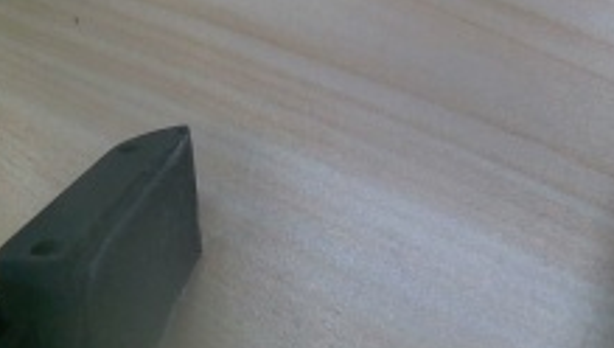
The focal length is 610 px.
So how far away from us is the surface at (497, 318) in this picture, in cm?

Depth: 10 cm.

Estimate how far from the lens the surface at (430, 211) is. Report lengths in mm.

Estimated at 106 mm.

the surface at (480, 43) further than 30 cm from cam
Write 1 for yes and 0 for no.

0

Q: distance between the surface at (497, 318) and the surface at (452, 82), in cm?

5 cm or so.

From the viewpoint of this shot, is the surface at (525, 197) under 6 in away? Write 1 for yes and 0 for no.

1

